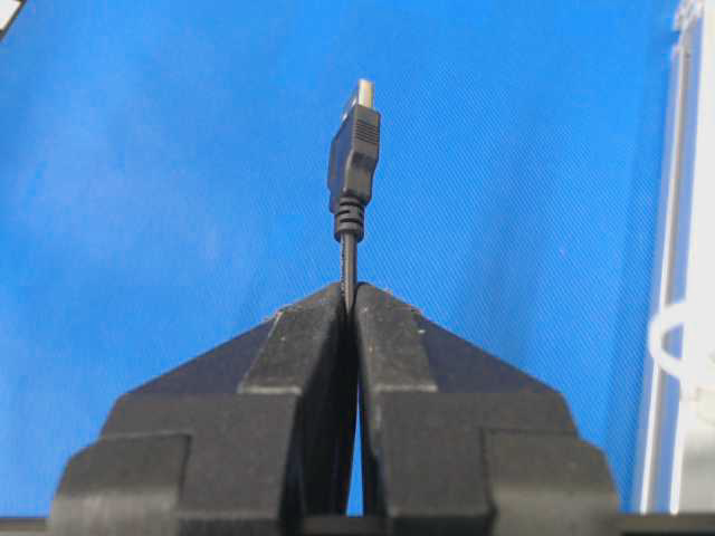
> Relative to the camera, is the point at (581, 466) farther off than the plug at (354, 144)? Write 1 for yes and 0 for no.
0
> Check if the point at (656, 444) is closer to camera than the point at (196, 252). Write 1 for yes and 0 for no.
1
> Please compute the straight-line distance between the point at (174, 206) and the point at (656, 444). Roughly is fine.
~17 cm.
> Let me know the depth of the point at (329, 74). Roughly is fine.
~27 cm.
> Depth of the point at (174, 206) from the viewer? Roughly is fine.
~25 cm.
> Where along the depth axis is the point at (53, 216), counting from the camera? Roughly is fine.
~25 cm.
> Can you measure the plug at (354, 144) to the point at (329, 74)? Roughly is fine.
~14 cm.
